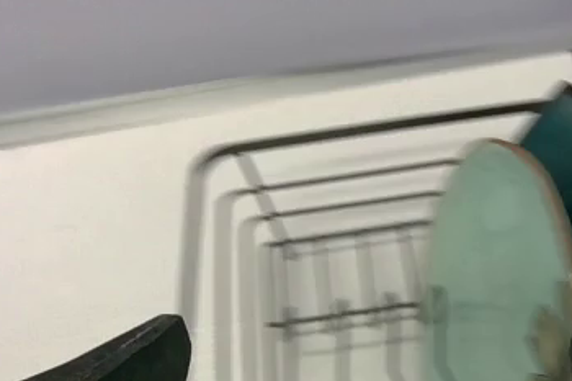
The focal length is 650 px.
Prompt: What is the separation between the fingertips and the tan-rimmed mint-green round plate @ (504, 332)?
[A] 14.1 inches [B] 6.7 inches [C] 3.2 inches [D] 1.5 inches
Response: B

